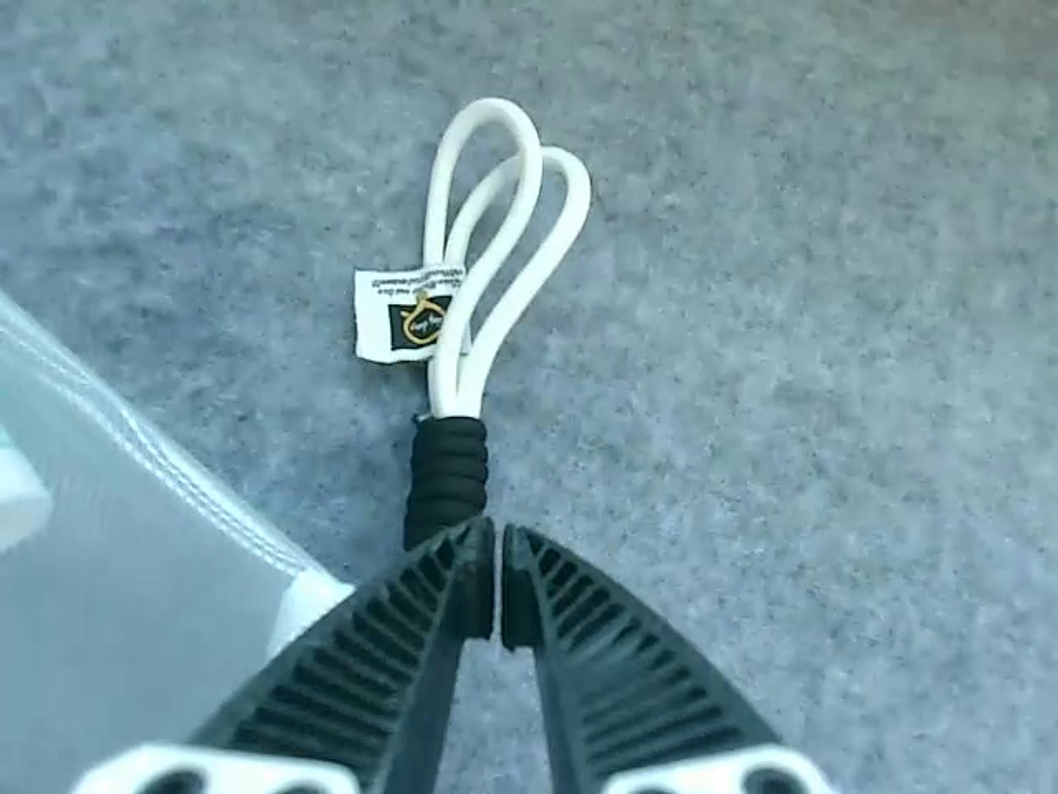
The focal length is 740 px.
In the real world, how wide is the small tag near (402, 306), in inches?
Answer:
0.9
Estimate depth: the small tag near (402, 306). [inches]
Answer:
7.3
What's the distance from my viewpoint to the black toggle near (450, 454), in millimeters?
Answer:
159
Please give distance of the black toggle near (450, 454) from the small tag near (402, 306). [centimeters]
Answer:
4.7
